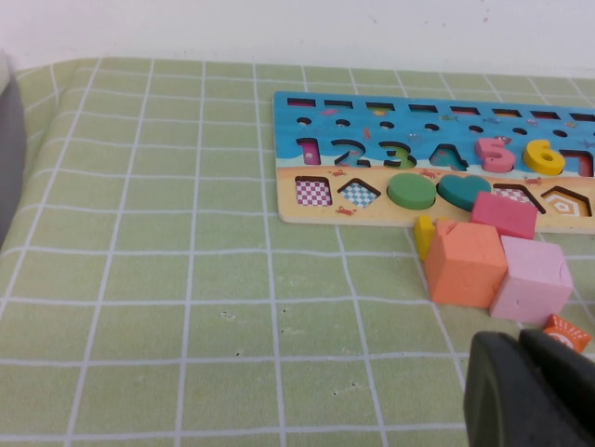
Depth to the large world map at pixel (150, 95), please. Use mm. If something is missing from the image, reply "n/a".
n/a

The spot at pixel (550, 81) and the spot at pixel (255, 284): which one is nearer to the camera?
the spot at pixel (255, 284)

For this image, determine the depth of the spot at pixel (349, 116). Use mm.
449mm

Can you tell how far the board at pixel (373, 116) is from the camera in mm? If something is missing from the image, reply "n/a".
453mm

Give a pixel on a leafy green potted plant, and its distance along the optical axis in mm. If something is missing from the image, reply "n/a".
n/a

